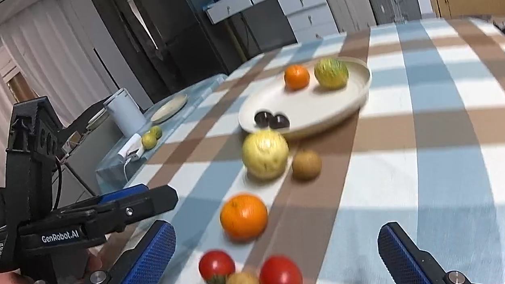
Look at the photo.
What does the yellowish fruit at x=265, y=149 measure across?
A. 8.7 cm
B. 4.5 cm
B. 4.5 cm
Of the smaller tomato at x=216, y=266 and the yellowish fruit at x=265, y=149, which is a longer way from the camera?
A. the smaller tomato
B. the yellowish fruit
B. the yellowish fruit
gripper aperture needed for the orange at x=243, y=215?
A. 2.8 cm
B. 1.9 cm
C. 5.9 cm
D. 4.0 cm
D. 4.0 cm
